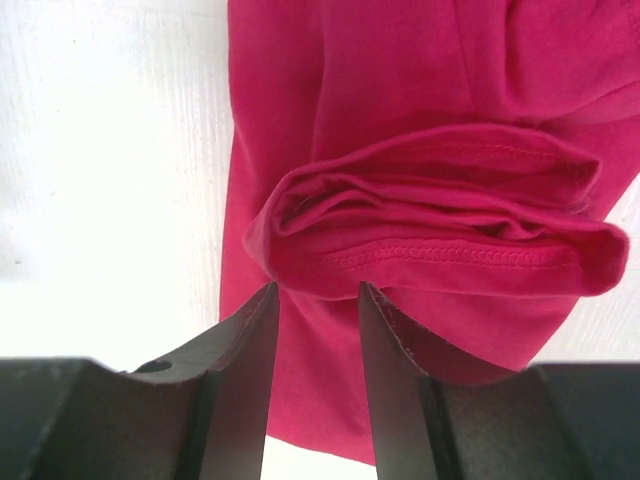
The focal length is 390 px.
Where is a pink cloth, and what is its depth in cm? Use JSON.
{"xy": [438, 152], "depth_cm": 15.2}
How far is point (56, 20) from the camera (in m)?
0.17
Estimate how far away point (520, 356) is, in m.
0.17
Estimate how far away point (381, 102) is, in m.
0.15
